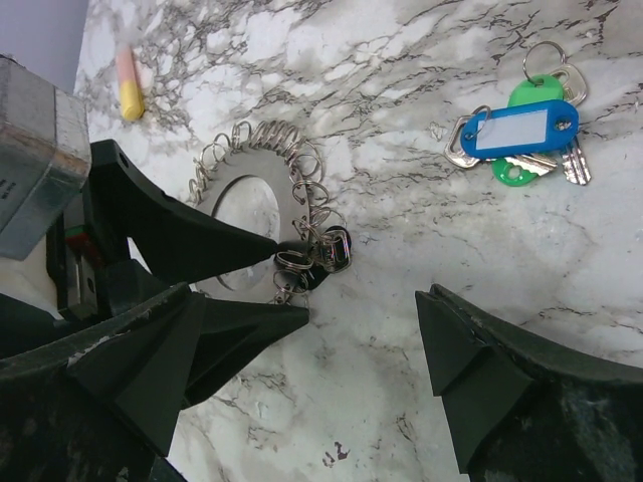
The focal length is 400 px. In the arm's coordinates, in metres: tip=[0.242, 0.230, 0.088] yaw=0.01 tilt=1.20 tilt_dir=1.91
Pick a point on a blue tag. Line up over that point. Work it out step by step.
Blue tag: pixel (518, 129)
Where the gripper would land: (405, 302)
Offset right in the image ≈ 0.065 m
Offset up in the image ≈ 0.070 m
Image right, in the arm's axes = (cos(yaw), sin(yaw)) = (cos(0.01), sin(0.01)) = (1.000, 0.010)
Image up, in the arm's axes = (-sin(yaw), cos(yaw)) = (-0.010, 1.000)
Move = offset right × image right + offset up × image up = 0.065 × (1.000, 0.010) + 0.070 × (-0.010, 1.000) = (0.064, 0.071) m
New position = tip + move = (0.242, 0.230) + (0.064, 0.071) = (0.306, 0.301) m
Length of the move = √(0.064² + 0.071²) = 0.096 m
Lined up before the move (within 0.02 m)? 0.096 ≥ 0.02, so no
